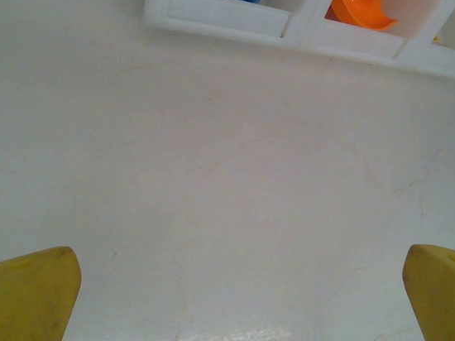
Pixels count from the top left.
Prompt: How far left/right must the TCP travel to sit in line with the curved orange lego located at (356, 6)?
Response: Right: 100 mm.

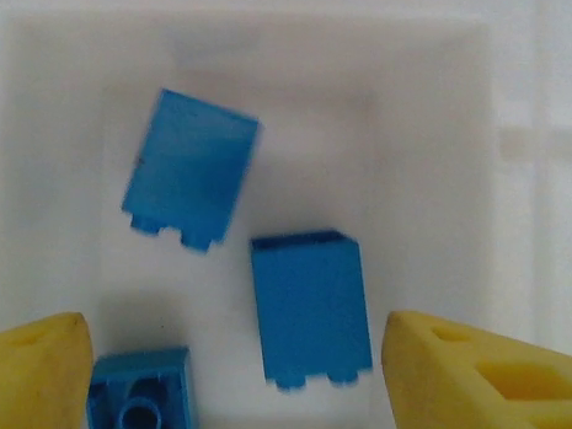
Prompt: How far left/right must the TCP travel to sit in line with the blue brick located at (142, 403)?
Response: Left: 28 mm.

